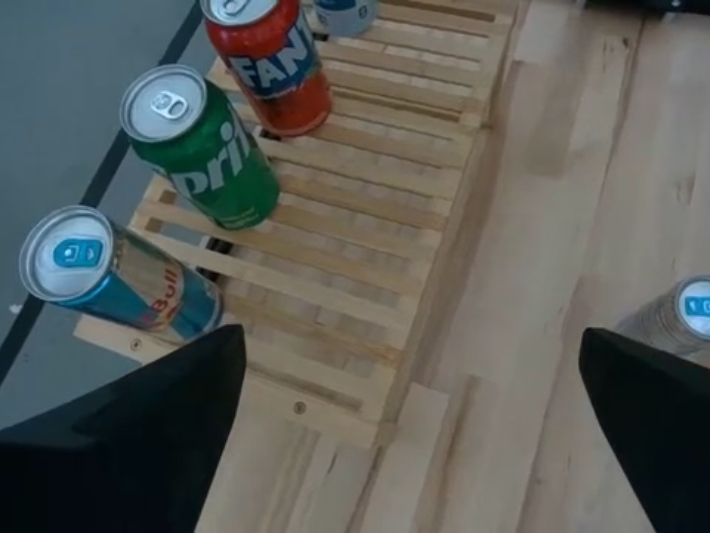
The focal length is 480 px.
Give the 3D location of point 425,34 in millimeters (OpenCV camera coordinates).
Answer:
(62, -204, 420)

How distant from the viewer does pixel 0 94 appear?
1.915 metres

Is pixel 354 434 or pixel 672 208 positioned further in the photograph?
pixel 672 208

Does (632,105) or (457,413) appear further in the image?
(632,105)

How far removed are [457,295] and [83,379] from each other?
1348 millimetres

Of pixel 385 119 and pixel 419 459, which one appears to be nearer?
pixel 385 119

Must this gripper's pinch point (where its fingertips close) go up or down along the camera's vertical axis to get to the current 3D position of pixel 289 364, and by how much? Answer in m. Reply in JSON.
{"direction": "down", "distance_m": 0.050}

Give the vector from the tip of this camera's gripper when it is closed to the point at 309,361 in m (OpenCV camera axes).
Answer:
(-0.048, 0.048, 0.236)

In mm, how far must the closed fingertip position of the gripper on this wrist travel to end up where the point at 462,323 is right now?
406

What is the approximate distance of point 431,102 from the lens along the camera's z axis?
1.304 ft

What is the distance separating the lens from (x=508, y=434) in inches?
18.07

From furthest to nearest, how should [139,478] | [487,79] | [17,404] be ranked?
[17,404], [487,79], [139,478]

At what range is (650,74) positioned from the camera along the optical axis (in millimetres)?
556

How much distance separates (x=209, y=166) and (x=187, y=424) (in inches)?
9.59

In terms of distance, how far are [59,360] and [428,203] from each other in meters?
1.504

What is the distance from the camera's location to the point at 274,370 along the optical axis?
0.351 m

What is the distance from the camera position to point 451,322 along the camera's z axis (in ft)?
1.651

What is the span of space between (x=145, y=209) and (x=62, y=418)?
1.250ft

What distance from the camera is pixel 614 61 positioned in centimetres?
57.0

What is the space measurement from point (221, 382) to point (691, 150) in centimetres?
60.8

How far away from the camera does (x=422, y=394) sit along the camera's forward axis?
1.592ft

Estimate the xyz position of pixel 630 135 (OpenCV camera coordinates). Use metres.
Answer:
(0.320, -0.152, 0.536)

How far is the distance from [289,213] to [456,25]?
22.4cm

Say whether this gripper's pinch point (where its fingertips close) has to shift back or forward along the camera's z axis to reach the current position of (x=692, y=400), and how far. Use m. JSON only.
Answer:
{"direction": "back", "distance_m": 0.036}

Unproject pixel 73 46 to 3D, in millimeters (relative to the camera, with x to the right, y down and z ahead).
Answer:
(-1100, -859, 1931)

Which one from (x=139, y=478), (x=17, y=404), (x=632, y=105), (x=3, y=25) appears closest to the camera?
(x=139, y=478)

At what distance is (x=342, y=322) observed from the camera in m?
0.351
